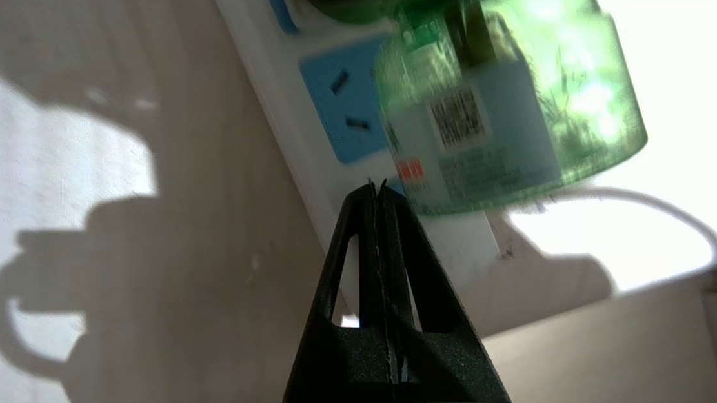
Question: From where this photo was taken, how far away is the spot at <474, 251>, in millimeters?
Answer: 177 millimeters

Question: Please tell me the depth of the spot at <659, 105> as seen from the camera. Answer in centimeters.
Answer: 25.3 centimeters

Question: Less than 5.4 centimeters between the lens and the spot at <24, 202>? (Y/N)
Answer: N

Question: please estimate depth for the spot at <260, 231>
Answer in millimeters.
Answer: 146 millimeters

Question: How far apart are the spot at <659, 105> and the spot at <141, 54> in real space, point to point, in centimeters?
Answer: 27.5 centimeters

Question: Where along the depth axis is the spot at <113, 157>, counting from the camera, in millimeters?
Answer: 129 millimeters

